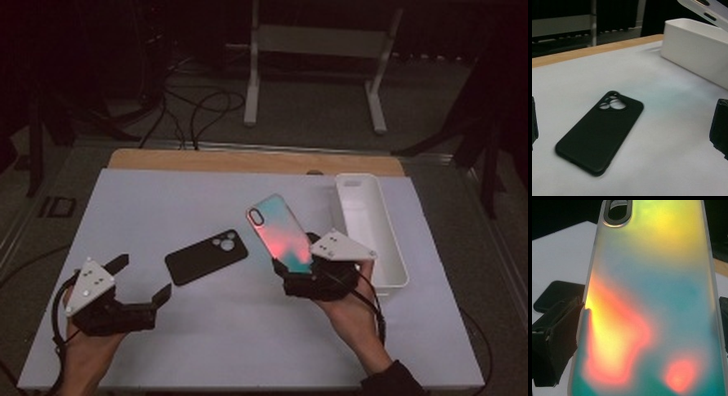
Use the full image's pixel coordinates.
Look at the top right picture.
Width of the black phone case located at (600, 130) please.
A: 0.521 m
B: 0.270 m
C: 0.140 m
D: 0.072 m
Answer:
D: 0.072 m
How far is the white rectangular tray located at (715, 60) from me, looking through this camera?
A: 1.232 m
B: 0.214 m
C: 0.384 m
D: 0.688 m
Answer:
C: 0.384 m
